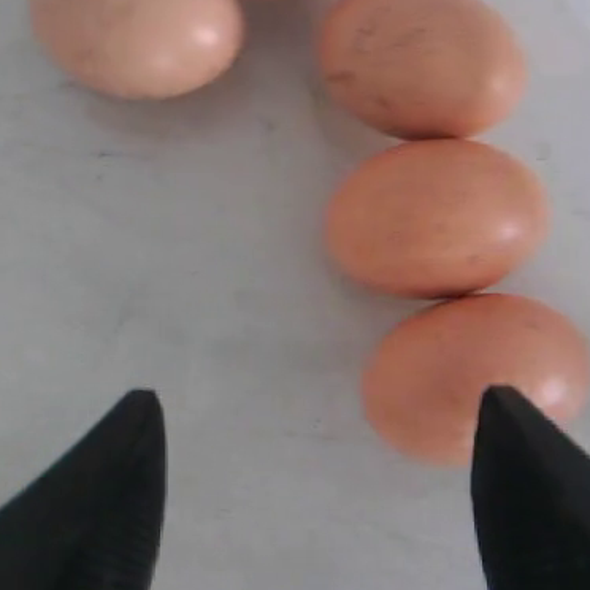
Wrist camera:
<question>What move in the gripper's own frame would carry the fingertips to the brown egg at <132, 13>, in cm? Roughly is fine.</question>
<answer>Left: 5 centimeters, up: 6 centimeters, forward: 10 centimeters.</answer>
